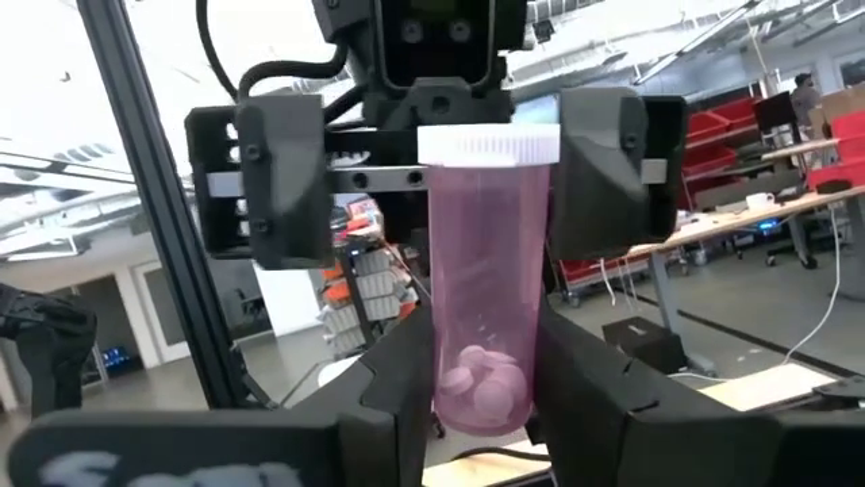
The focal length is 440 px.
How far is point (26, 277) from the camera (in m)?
4.605
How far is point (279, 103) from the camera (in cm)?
14.9
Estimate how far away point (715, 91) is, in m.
4.709
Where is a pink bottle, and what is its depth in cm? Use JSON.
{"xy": [488, 161], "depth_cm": 8.0}
